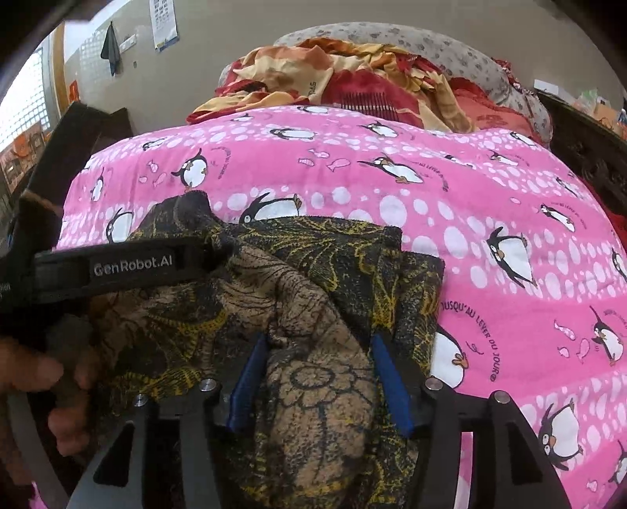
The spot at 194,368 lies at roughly 0.102 m from the camera.
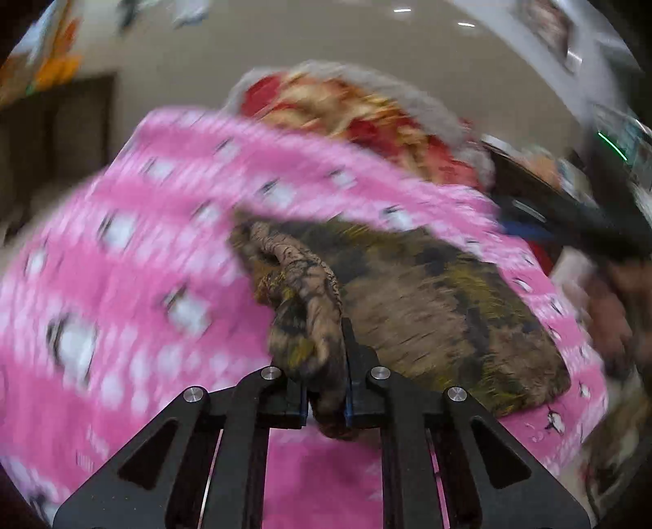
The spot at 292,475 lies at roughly 0.119 m from the camera.
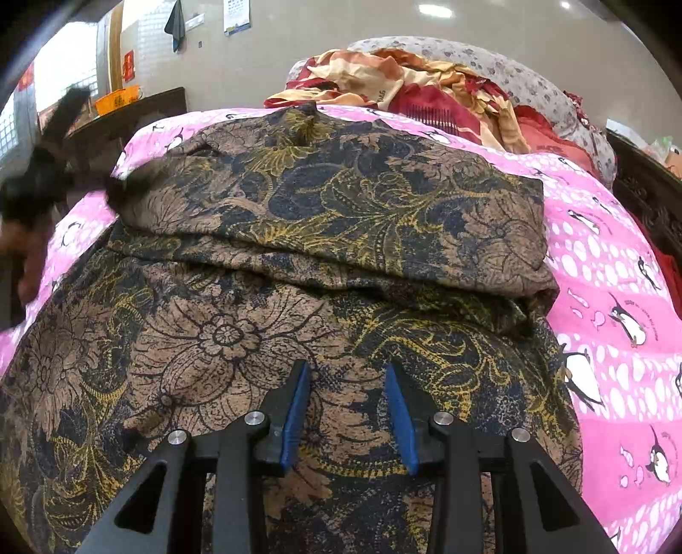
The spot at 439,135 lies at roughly 0.329 m from the camera.
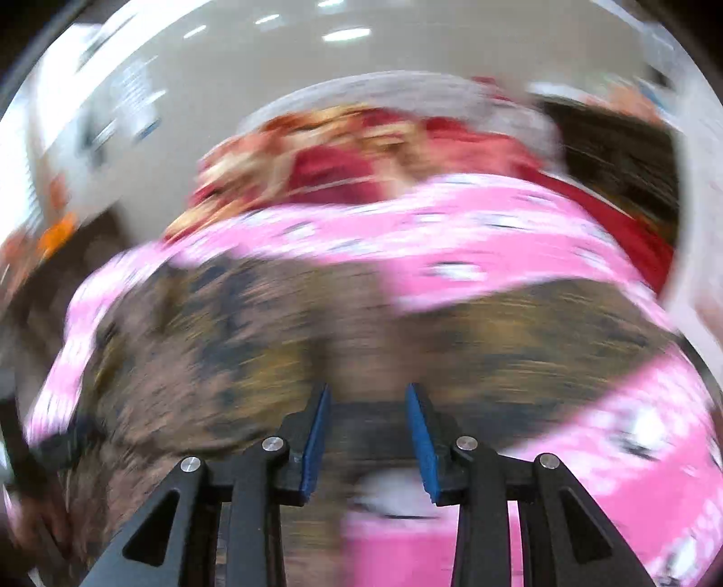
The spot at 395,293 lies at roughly 0.259 m from the camera.
